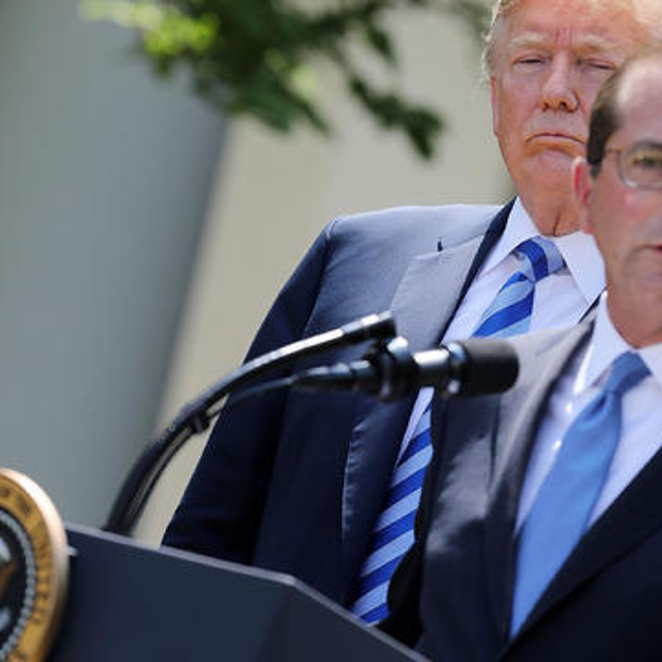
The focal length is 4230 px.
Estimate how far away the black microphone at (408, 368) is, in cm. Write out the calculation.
Edges: (293, 376), (520, 369)
Real size parallel to the image plane ~ 22.3 cm
Apparent size = sqrt((520 - 293)**2 + (376 - 369)**2) = 227 px
Depth = focal length * real size / apparent size = 4230 * 22.3 / 227 = 415.5 cm
